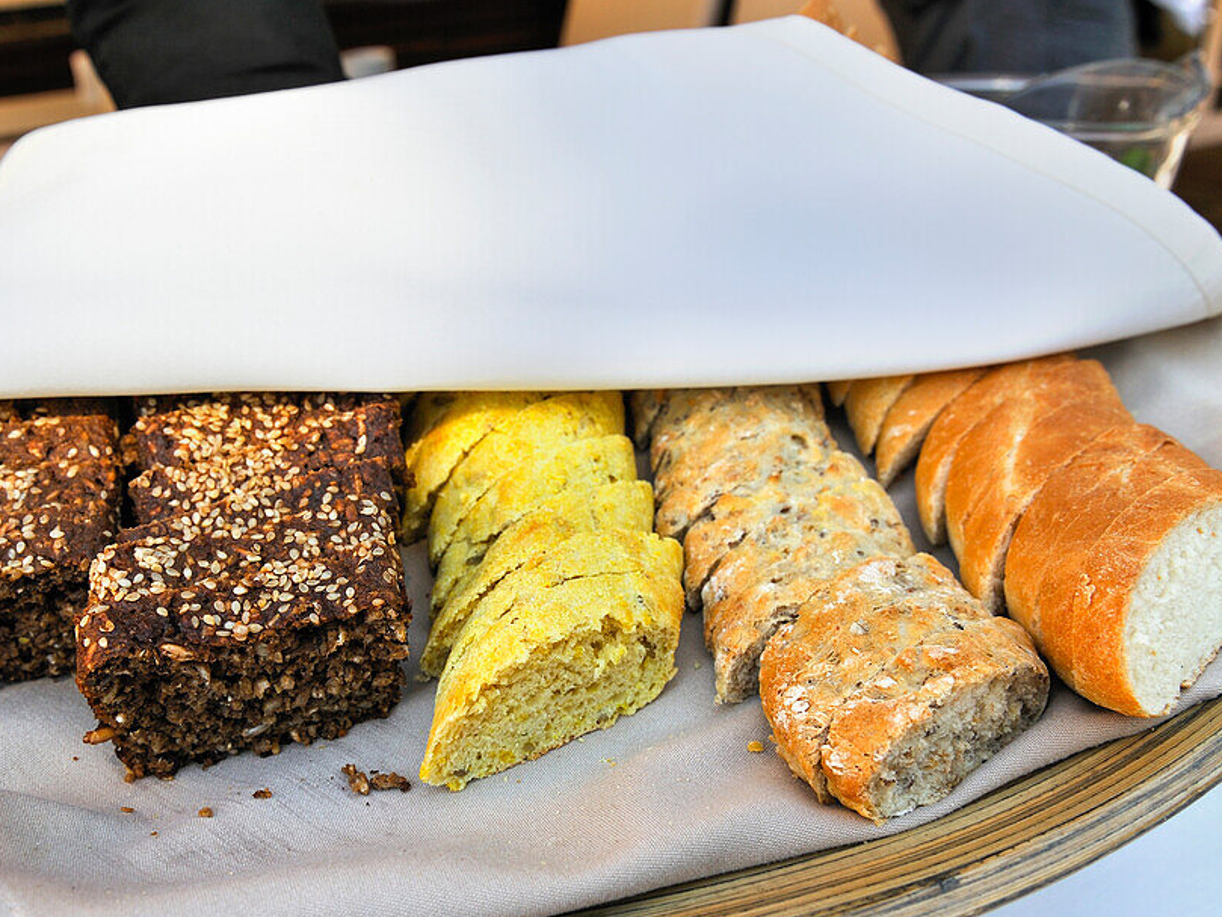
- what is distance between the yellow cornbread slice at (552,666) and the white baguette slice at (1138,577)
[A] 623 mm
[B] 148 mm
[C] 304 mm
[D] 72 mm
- [B]
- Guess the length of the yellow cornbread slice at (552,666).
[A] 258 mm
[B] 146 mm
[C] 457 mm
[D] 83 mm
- [D]
